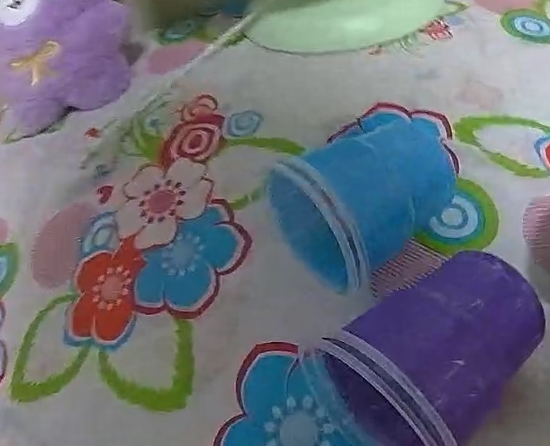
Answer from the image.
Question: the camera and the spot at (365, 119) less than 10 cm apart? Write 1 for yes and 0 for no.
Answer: 0

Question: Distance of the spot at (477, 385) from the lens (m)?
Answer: 0.154 m

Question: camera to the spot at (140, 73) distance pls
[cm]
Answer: 45.0 cm

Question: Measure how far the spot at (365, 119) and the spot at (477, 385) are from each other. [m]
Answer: 0.215 m

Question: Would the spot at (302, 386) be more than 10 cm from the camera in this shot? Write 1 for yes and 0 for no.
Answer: 1

